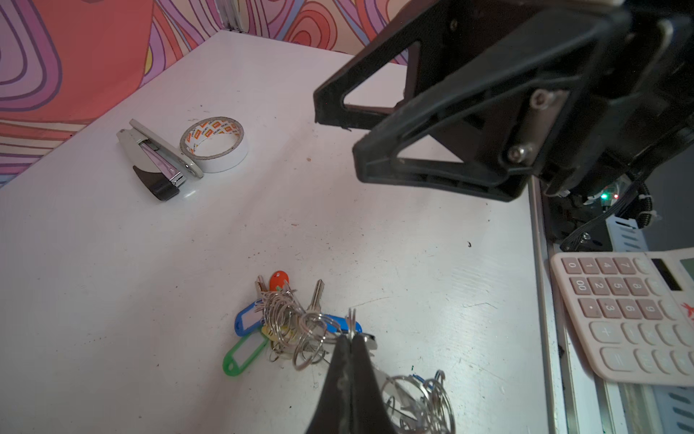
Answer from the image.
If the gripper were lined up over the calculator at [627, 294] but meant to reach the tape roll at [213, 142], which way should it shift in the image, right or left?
Left
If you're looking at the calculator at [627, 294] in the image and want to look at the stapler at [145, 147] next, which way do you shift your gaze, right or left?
Left
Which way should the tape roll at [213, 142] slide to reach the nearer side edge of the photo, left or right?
Left
